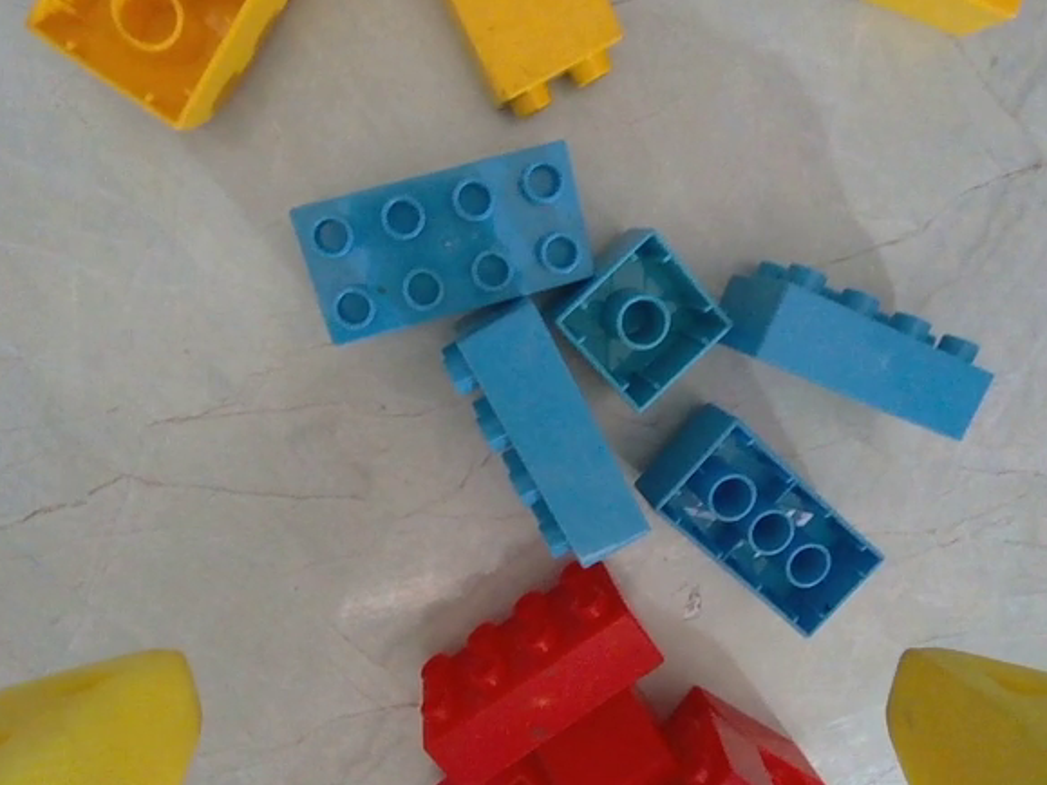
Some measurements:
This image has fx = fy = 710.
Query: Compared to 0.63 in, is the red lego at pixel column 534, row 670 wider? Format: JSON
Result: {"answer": true}
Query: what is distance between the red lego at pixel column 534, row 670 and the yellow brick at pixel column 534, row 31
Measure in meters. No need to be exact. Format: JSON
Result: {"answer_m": 0.15}
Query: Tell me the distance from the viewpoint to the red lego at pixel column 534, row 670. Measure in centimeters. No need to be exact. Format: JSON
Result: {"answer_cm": 18}
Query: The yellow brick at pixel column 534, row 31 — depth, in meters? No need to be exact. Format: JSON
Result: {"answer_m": 0.16}
